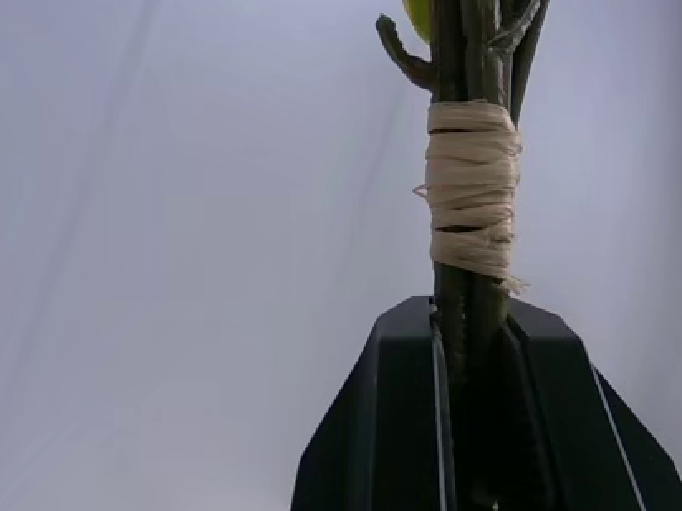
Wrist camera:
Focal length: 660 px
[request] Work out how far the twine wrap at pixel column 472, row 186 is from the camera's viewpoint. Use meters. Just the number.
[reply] 0.086
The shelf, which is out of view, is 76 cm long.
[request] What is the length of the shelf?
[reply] 76 cm
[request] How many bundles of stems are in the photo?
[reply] There is one bundle of stems.
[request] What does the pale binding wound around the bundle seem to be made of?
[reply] Raffia or a similar natural fibre
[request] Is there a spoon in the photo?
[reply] No
